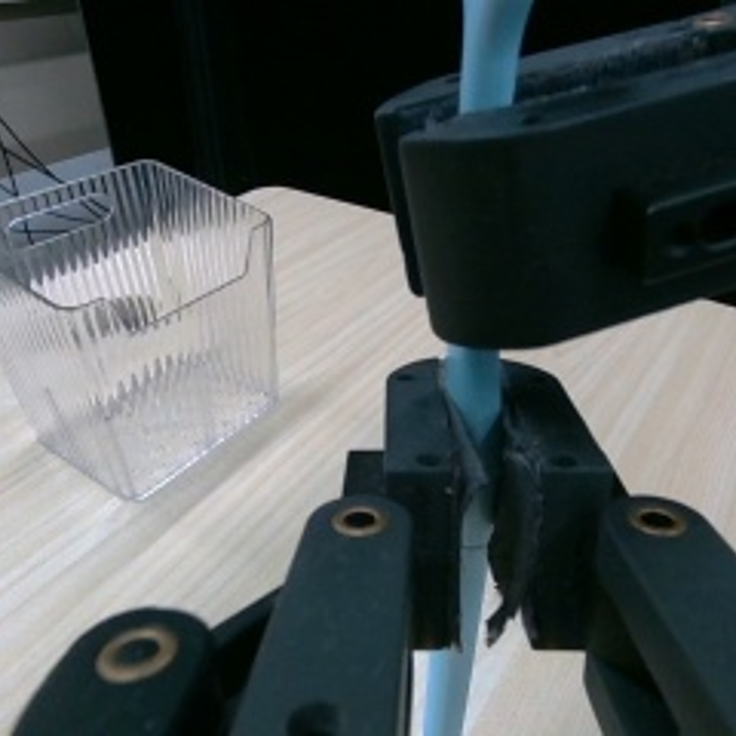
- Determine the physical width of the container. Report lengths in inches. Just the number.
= 5.1
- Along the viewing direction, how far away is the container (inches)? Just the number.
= 13.4
